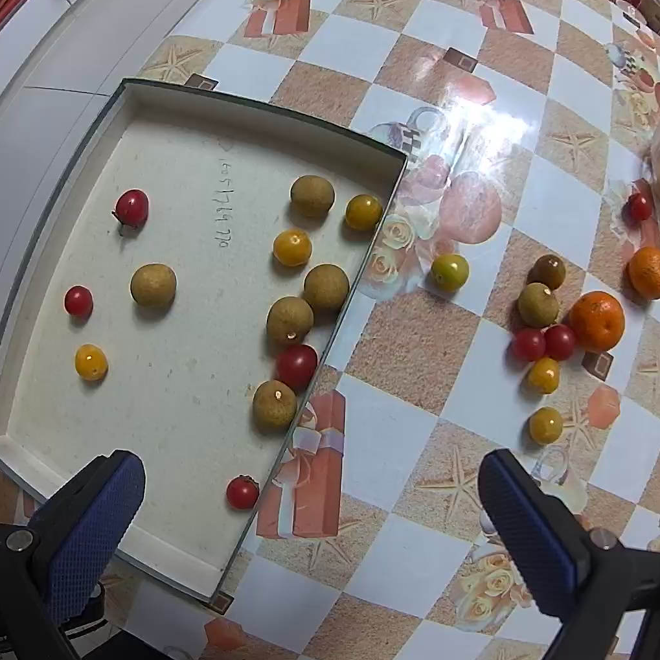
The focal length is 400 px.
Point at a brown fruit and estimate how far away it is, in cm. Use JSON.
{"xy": [325, 289], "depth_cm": 21.1}
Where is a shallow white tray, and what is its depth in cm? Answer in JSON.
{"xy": [174, 397], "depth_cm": 23.5}
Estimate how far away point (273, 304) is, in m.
0.234
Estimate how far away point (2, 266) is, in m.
0.887
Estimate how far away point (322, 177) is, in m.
0.218
